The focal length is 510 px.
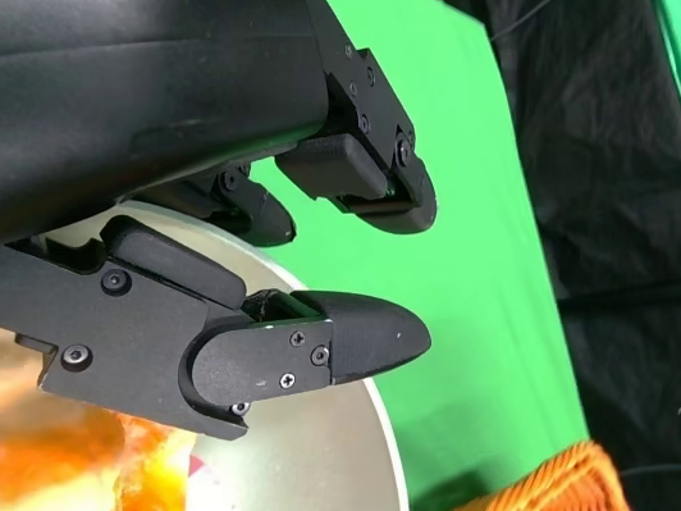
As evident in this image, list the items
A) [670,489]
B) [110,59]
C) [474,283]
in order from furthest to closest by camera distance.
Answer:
1. [670,489]
2. [474,283]
3. [110,59]

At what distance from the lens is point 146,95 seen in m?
0.069

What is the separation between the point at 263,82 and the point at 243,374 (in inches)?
2.25

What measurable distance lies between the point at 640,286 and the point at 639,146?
183mm

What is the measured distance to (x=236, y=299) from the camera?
0.108m

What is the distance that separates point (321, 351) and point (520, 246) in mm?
374

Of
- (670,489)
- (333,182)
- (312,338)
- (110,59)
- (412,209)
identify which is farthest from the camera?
(670,489)

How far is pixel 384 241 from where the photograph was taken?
13.36 inches

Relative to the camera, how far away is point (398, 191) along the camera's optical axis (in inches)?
6.34

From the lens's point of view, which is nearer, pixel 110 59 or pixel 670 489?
pixel 110 59

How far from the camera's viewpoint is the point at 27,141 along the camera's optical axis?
0.198 ft

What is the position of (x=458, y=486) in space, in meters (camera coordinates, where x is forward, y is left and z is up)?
(0.323, -0.077, -0.151)

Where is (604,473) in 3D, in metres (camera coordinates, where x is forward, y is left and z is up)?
(0.283, -0.152, -0.125)

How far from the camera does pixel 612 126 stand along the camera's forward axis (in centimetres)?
67.0

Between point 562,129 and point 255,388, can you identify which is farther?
point 562,129

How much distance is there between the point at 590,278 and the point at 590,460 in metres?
0.486

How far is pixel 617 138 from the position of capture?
2.188ft

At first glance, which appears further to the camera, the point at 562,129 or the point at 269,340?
the point at 562,129

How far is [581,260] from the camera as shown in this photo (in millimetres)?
709

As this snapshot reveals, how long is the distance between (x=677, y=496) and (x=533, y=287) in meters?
0.433

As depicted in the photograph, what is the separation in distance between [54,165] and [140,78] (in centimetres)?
1.6

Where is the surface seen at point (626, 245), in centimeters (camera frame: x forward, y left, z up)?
(66.6, -38.2, 1.4)

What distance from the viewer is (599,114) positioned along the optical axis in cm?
68.1
